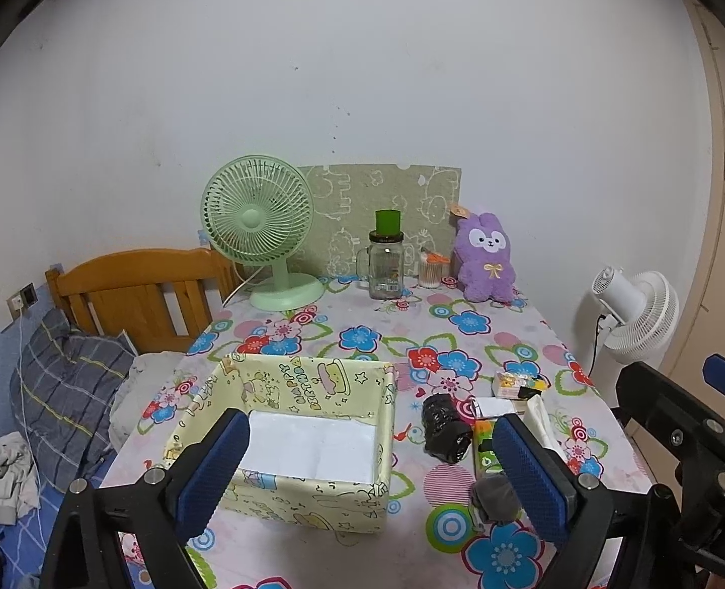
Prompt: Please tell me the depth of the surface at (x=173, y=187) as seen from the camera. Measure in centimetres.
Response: 70.6 cm

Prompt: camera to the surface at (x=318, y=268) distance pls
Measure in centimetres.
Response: 80.8 cm

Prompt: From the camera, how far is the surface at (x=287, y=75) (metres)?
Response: 0.591 m

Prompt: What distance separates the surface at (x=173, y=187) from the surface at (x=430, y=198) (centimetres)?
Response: 68.9 cm

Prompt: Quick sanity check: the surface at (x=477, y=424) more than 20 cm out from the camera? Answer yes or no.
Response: yes

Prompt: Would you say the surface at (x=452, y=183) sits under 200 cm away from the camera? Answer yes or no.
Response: yes

